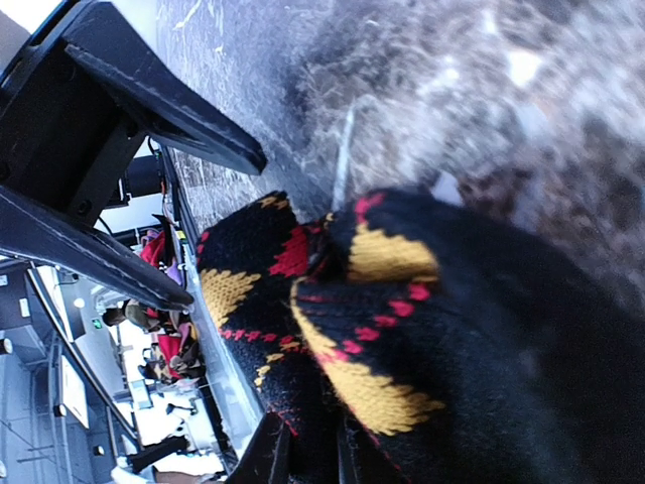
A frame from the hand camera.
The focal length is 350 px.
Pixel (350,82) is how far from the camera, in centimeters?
approximately 7.2cm
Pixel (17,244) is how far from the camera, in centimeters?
approximately 7.0cm
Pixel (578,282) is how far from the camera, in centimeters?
approximately 3.7cm
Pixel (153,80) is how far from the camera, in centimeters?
approximately 8.1cm
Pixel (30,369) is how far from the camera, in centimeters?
approximately 293.4cm
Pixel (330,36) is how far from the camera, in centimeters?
approximately 7.4cm
